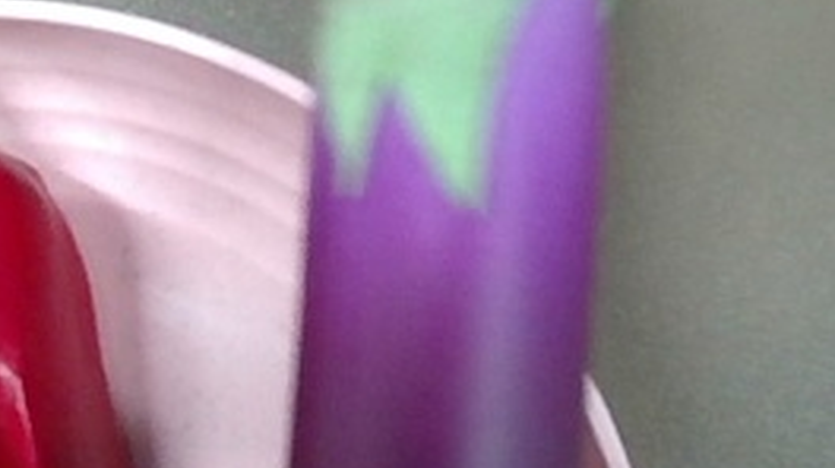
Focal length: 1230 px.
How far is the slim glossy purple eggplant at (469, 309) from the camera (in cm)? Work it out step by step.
True size ≈ 3.3 cm
Opposite edges: (305, 293), (585, 321)
Apparent size = sqrt((585 - 305)^2 + (321 - 293)^2) = 281 px
Distance from the camera = focal length * true size / apparent size = 1230 * 3.3 / 281 = 14.4 cm
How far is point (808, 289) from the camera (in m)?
0.198
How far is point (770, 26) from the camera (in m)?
0.198
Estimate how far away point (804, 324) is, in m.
0.199
